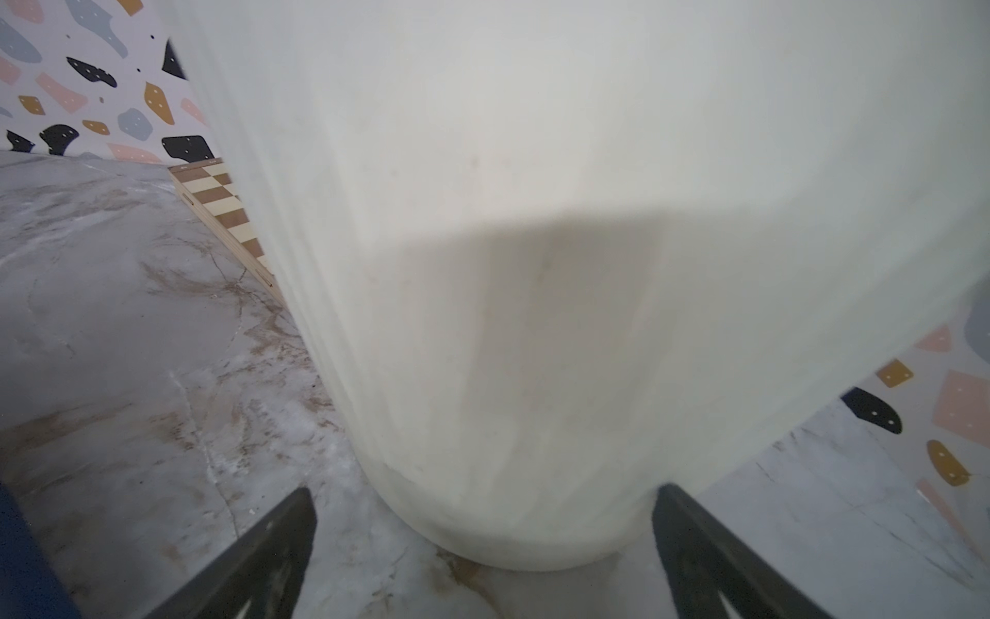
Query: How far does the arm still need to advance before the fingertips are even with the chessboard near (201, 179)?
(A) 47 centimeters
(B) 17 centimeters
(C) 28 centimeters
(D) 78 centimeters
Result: C
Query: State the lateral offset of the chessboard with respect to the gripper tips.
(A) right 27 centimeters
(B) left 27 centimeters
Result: B
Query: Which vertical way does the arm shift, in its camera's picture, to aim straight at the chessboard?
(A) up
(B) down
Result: A
